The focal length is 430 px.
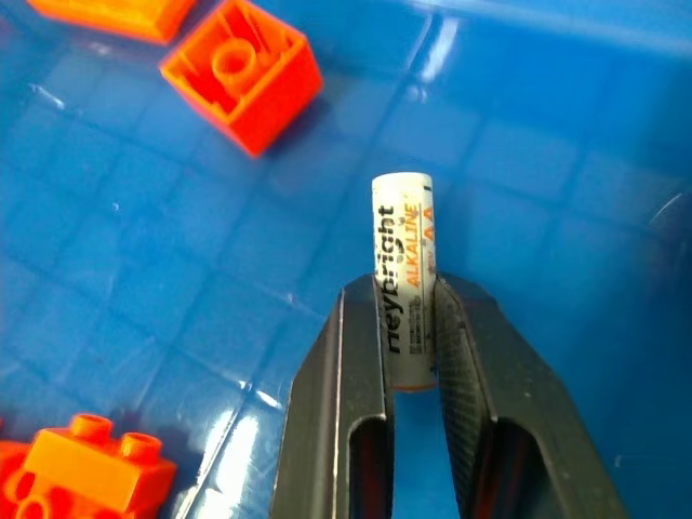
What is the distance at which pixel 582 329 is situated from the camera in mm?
102

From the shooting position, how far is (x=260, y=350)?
0.117 meters

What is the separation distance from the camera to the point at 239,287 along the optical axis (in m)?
0.123

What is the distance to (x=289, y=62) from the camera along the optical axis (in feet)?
0.379

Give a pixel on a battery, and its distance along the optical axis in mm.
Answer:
(402, 249), 93 mm

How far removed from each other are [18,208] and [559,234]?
0.176 metres

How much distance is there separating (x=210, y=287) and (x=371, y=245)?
49 mm

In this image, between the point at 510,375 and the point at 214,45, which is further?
the point at 214,45

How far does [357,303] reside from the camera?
8.2cm

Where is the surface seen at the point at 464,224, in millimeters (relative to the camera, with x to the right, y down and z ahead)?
(33, -9, 114)

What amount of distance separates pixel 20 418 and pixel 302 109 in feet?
0.418

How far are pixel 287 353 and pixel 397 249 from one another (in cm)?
4.4

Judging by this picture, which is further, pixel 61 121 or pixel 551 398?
pixel 61 121

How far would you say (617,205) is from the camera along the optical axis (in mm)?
108

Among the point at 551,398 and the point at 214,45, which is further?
the point at 214,45

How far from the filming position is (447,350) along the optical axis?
81mm

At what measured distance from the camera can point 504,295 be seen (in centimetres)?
10.8

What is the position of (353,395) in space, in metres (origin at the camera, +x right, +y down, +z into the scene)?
(0.002, 0.020, 0.062)
